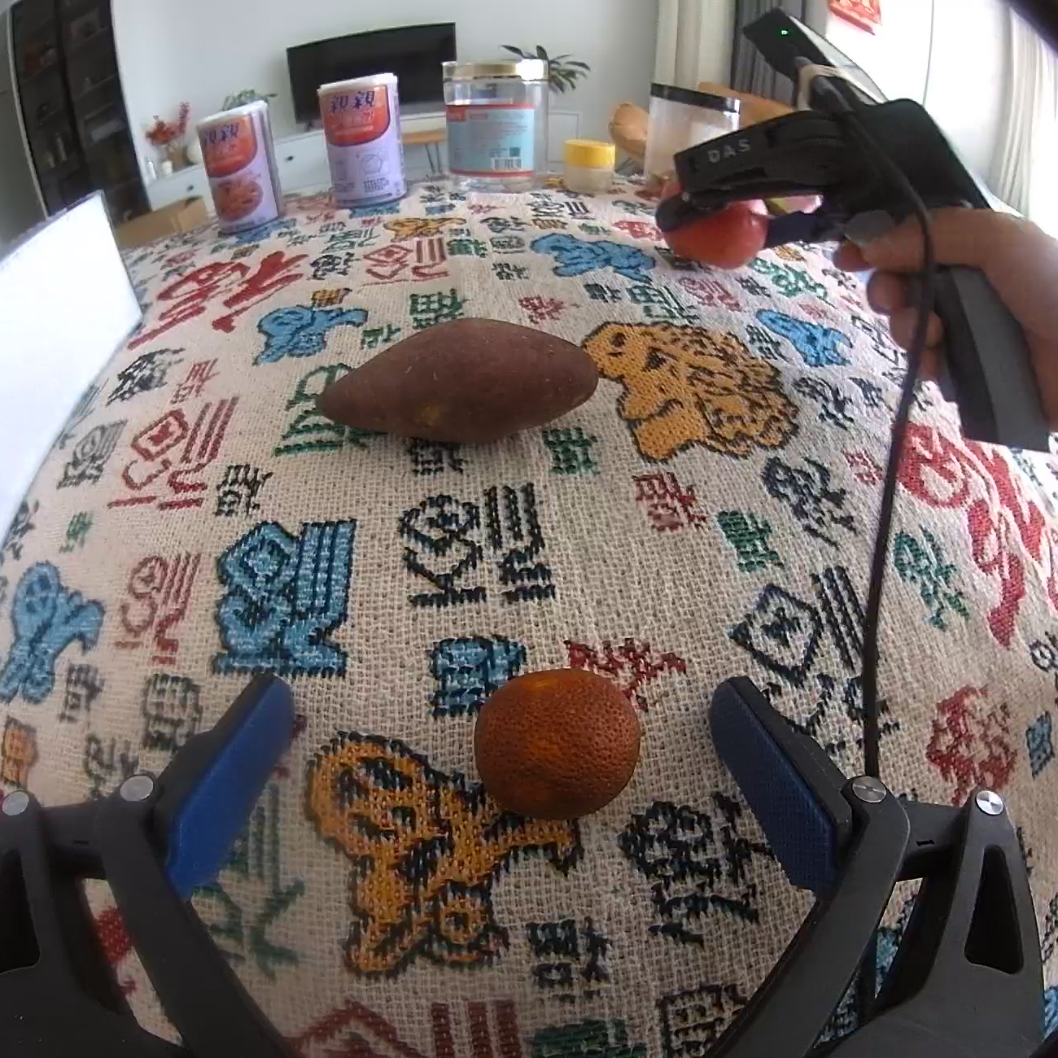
Input: Is the brown sweet potato more than 6 centimeters in width? Yes or no?
Output: no
Input: If you stretched a string from the small orange tangerine at (557, 742) straight to the brown sweet potato at (460, 382), how long would it be?
Output: about 9.9 centimeters
